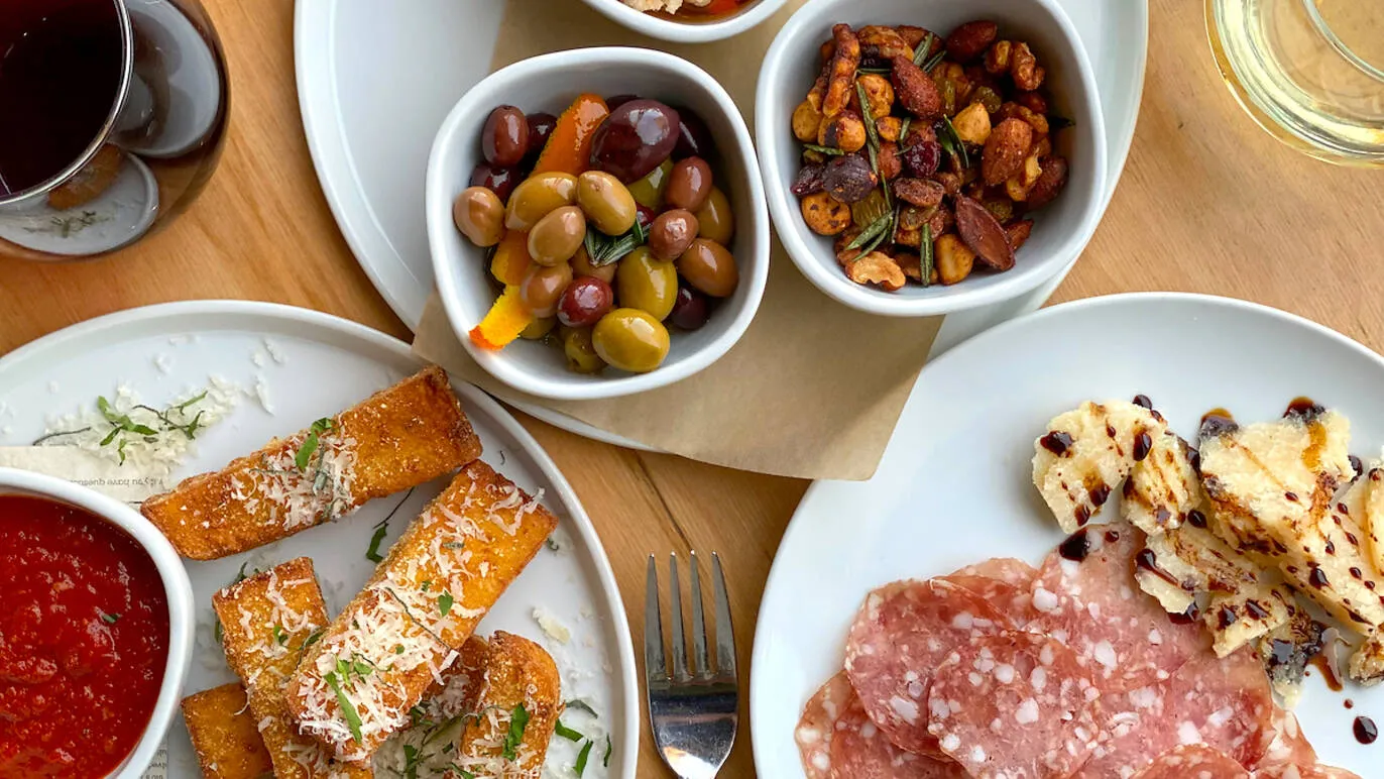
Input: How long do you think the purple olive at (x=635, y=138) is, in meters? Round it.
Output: 0.03 meters.
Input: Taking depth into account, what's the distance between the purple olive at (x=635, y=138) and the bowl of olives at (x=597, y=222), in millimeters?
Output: 26 millimeters.
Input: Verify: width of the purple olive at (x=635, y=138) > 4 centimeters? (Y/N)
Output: N.
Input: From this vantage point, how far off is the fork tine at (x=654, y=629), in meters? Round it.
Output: 0.46 meters.
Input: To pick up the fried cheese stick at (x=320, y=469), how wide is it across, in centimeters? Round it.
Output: 3 centimeters.
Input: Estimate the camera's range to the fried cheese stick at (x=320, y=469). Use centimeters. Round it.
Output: 44 centimeters.
